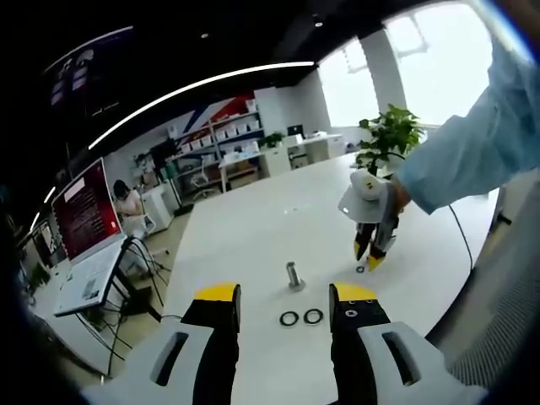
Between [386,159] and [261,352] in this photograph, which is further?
[386,159]

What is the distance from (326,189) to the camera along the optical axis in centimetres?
79.6

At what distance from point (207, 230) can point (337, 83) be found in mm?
3928

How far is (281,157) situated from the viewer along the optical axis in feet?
9.930

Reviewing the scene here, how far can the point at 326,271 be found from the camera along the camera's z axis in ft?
1.212

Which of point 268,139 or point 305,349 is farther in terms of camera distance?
point 268,139

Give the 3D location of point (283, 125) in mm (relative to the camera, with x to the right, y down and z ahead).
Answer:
(74, -2491, 5125)

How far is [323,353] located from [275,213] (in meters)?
0.537

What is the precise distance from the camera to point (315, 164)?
1.275m

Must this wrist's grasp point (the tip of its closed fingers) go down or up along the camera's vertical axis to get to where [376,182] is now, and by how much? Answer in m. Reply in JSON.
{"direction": "up", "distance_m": 0.082}

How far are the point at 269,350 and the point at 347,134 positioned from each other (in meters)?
4.058

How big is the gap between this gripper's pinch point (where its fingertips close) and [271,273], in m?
0.302

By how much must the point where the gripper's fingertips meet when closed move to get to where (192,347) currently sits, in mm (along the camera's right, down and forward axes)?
(-30, 1, -81)

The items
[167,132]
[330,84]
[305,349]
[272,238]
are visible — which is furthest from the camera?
[167,132]

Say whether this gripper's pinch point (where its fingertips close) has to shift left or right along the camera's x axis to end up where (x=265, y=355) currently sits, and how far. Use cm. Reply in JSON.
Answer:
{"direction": "left", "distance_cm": 2.4}

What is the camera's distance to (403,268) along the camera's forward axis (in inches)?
11.76

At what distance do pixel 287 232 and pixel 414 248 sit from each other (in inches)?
14.77

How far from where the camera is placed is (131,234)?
5.030 ft

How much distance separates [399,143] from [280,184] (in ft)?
2.332

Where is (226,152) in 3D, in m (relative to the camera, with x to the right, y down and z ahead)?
(-1.637, -1.602, 4.986)

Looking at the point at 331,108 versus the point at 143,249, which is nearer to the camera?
the point at 143,249

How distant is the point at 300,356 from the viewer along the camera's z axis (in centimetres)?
20.6

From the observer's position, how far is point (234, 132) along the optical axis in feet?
15.932

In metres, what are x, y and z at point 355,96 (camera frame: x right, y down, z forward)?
(1.423, -2.102, 2.750)

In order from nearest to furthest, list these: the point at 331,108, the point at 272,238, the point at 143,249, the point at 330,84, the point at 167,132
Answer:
the point at 272,238 < the point at 143,249 < the point at 330,84 < the point at 331,108 < the point at 167,132

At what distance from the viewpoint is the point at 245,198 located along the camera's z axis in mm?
948

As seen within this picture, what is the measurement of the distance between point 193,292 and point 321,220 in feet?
1.438
